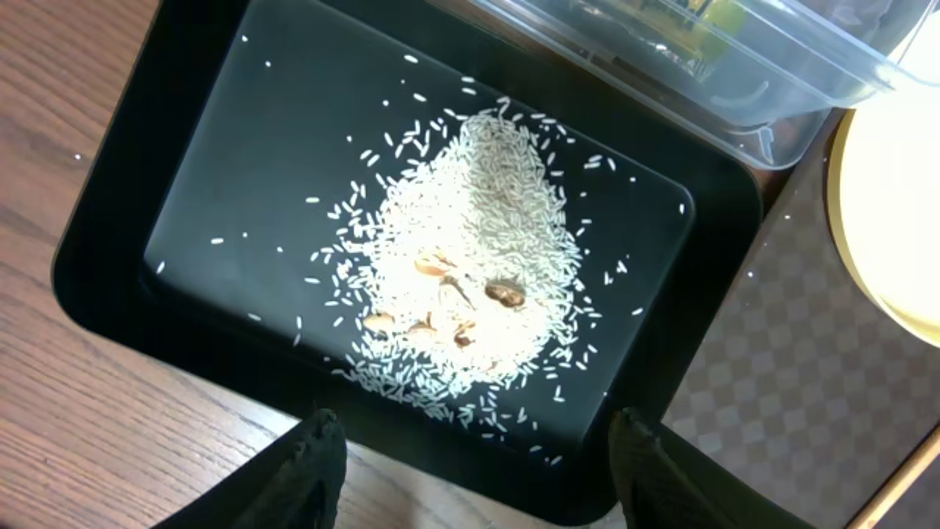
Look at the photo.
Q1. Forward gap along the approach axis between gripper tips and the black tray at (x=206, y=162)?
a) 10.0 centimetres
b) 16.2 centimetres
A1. b

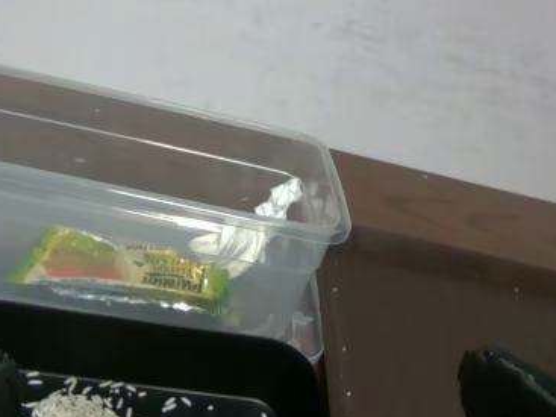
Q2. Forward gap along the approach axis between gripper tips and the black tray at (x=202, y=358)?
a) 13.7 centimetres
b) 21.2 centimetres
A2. a

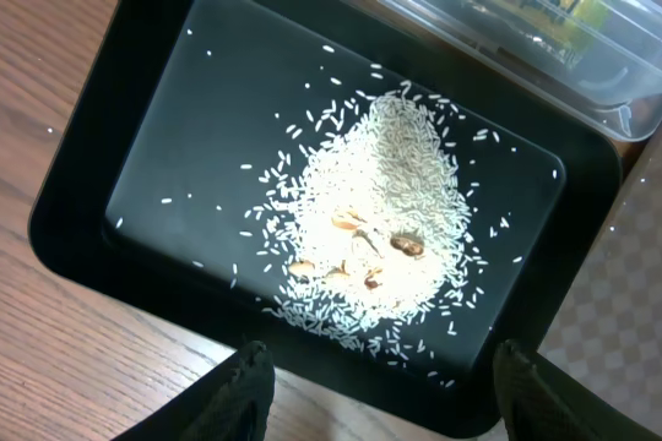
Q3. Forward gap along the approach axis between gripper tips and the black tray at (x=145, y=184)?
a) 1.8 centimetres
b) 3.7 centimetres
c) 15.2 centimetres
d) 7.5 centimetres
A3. c

